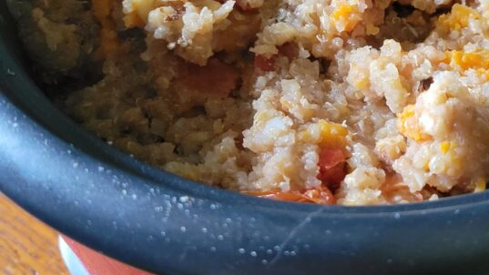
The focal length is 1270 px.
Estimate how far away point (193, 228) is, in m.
0.28
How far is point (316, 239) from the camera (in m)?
0.27
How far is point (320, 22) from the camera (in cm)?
35.9
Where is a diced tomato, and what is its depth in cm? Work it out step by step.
Pixel: (301, 197)
Endpoints: (250, 194), (334, 197)
Span in the image = sqrt((334 - 250)^2 + (197 - 194)^2) = 84 px
Real span: about 2.1 cm
Depth = focal length * real span / span in the image = 1270 * 2.1 / 84 = 31.8 cm
